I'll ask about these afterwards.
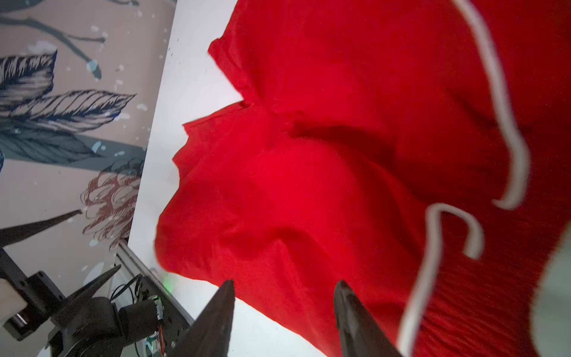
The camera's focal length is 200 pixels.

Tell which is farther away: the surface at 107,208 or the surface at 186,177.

The surface at 107,208

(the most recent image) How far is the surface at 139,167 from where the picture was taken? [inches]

Approx. 24.8 in

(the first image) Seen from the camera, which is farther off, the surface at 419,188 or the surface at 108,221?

The surface at 108,221

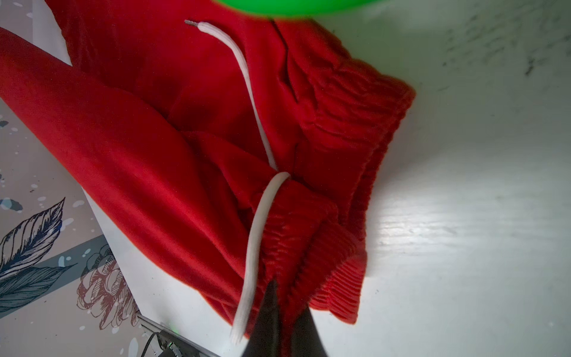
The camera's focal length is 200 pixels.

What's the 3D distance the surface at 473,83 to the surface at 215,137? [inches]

Approx. 6.1 in

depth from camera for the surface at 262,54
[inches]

Approx. 4.7 in

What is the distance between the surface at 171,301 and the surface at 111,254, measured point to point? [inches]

Approx. 16.0 in

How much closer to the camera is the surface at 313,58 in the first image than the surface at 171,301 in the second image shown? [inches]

6.5 in

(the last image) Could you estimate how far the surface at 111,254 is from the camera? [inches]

Approx. 26.1 in

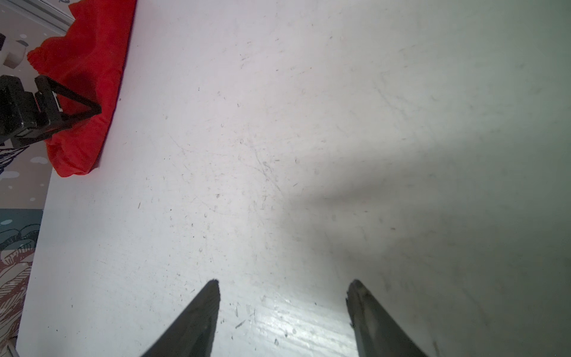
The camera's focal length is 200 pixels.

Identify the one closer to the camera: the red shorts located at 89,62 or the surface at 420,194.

The surface at 420,194

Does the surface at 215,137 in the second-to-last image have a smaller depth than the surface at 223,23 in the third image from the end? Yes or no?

Yes

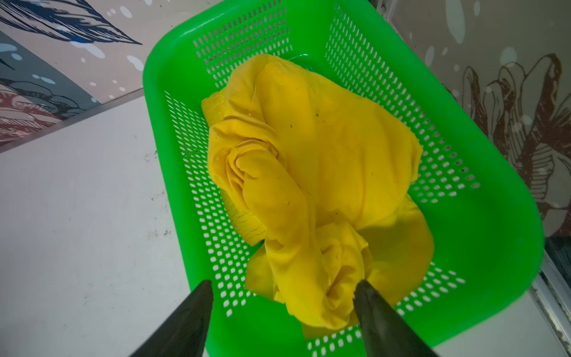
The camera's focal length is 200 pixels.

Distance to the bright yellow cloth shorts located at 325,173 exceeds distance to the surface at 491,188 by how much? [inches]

Approx. 3.0 in

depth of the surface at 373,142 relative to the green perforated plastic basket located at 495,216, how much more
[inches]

Approx. 2.9 in

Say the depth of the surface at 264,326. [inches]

Approx. 6.5 in

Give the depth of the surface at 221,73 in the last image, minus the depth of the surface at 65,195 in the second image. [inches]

-12.4 in

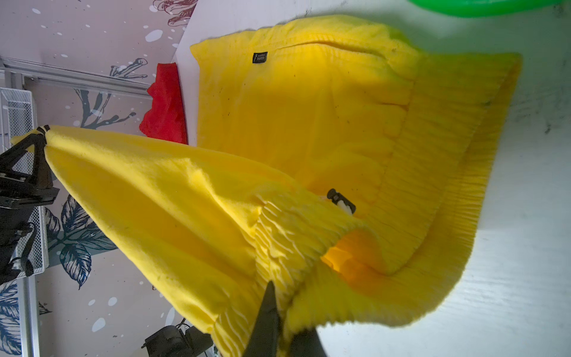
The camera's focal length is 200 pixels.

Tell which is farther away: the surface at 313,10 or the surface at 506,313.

The surface at 313,10

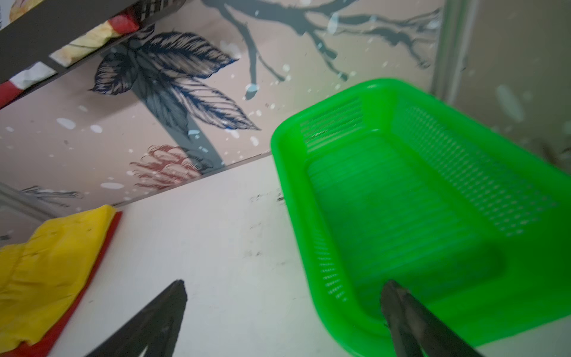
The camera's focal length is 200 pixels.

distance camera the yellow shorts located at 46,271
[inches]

Approx. 18.6 in

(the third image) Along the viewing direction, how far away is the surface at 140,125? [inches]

Approx. 10.9 in

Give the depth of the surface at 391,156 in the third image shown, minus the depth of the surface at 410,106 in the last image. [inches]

-8.9 in

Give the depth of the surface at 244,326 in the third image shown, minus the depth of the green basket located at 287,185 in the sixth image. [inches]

-6.2 in

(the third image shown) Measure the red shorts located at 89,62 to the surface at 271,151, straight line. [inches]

Approx. 16.1 in

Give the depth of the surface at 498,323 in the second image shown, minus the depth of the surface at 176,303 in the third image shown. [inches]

-3.0 in

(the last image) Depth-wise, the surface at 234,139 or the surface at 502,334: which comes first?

The surface at 502,334

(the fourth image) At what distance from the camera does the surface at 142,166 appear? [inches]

Approx. 12.6 in

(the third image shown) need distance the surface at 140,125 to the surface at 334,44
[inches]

Approx. 10.7 in

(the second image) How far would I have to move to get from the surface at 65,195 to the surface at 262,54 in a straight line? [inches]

Approx. 32.9 in

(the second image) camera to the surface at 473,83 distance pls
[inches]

Approx. 3.6 in

